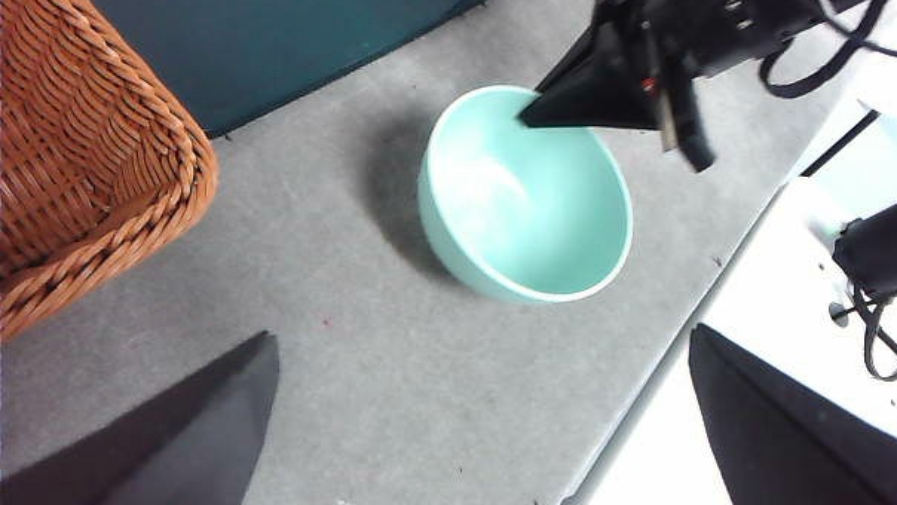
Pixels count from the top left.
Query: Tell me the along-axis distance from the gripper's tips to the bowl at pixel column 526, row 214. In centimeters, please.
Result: 27.2 cm.
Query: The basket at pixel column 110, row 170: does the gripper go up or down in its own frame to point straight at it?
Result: Down.
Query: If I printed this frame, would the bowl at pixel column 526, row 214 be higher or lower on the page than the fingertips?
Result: Higher.
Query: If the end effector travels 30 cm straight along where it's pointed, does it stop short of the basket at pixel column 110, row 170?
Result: No.
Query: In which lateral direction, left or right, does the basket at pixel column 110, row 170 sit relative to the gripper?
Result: Left.
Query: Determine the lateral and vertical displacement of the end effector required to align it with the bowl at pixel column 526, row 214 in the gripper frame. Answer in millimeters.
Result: 23 mm right, 90 mm down.
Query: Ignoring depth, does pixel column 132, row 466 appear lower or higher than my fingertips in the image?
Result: Lower.
